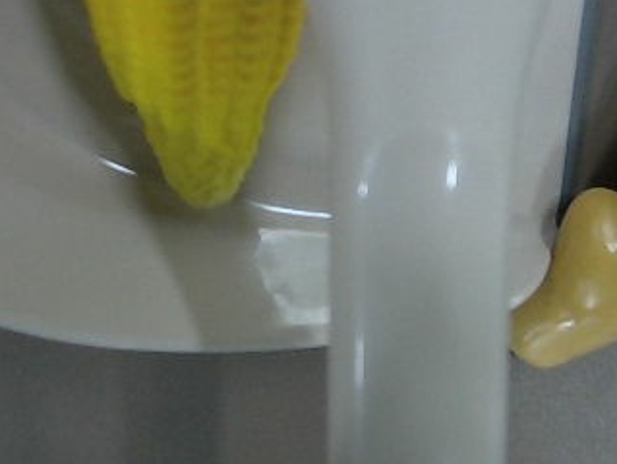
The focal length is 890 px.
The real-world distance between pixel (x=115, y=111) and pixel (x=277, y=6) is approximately 7cm.
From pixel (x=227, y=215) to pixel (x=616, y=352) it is 11cm.
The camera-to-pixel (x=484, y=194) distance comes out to 10cm.
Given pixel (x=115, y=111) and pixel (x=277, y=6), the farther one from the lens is pixel (x=115, y=111).
